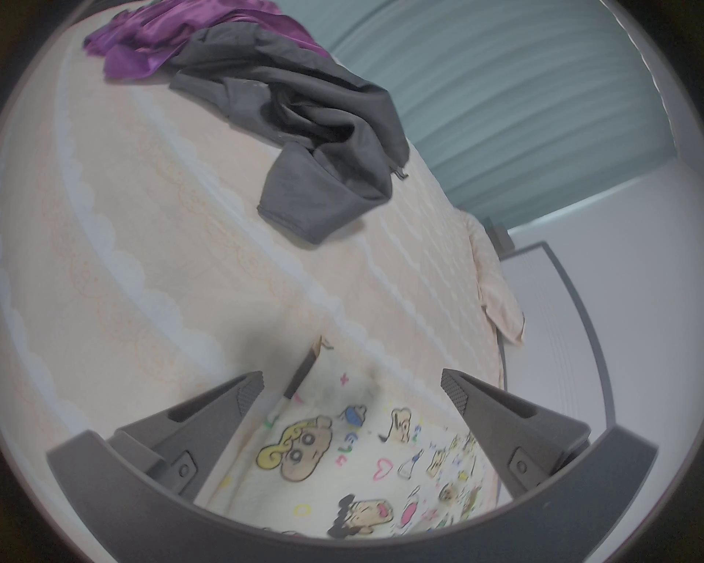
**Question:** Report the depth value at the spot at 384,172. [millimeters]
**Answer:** roughly 147 mm

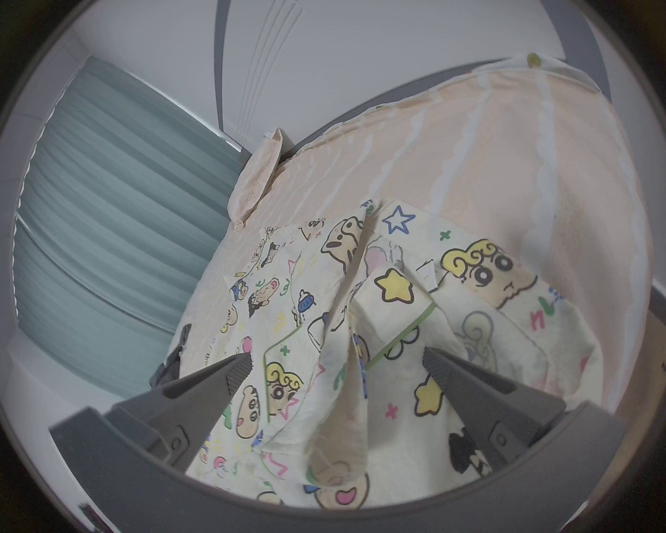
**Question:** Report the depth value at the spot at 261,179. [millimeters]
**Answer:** roughly 623 mm

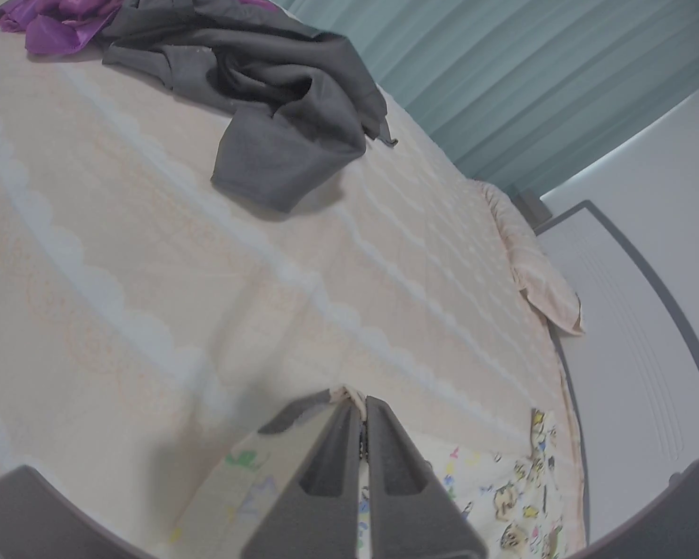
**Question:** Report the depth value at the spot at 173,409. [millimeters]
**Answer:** roughly 78 mm

